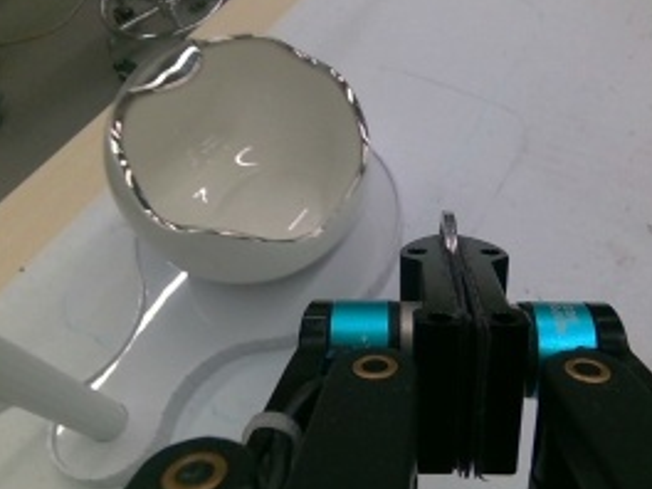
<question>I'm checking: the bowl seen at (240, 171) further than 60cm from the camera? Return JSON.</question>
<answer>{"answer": false}</answer>
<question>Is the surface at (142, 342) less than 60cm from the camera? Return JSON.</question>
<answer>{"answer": true}</answer>
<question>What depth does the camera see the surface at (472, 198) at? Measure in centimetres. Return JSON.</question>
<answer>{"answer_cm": 34.8}</answer>
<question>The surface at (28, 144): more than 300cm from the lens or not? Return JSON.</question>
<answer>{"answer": false}</answer>
